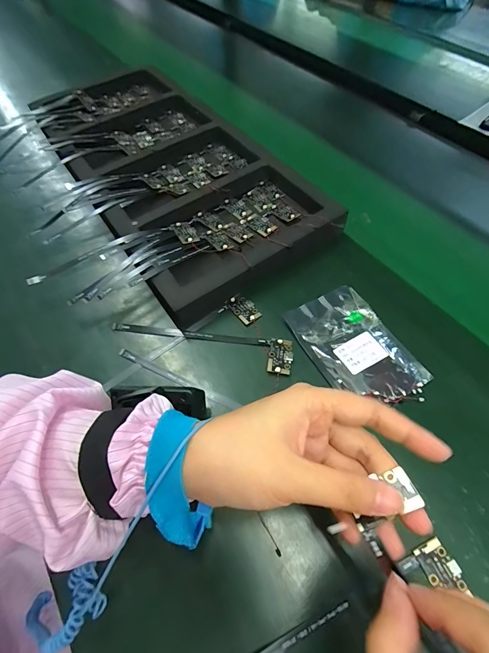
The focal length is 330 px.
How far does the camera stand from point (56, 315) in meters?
0.358

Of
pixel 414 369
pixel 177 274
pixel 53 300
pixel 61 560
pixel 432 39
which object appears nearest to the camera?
pixel 61 560

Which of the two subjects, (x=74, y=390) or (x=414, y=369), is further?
(x=414, y=369)

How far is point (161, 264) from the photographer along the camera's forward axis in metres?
0.333

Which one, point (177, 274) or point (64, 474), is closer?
point (64, 474)

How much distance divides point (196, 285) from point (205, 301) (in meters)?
0.018

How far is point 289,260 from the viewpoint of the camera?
0.347 m

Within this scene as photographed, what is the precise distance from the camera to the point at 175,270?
0.330m

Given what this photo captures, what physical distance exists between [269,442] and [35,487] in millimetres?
127

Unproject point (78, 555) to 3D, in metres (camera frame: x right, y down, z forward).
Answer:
(-0.092, 0.126, 0.181)

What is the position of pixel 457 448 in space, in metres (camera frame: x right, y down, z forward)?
(0.168, 0.096, 0.259)

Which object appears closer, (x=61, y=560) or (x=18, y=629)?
(x=61, y=560)

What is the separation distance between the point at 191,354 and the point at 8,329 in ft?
0.660

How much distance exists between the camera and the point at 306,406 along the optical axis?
0.184 metres

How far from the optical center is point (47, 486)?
0.188 m

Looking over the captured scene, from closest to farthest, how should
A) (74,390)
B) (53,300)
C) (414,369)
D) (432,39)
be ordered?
(74,390) → (414,369) → (53,300) → (432,39)

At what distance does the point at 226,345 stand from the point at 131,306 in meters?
0.124

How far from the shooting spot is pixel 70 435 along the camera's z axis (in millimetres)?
197

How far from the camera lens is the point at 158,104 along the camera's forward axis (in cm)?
52.1

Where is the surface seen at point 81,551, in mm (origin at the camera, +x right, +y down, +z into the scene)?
(-90, 124, 182)

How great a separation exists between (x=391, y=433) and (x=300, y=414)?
0.176 feet

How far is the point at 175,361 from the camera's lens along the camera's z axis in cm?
31.1
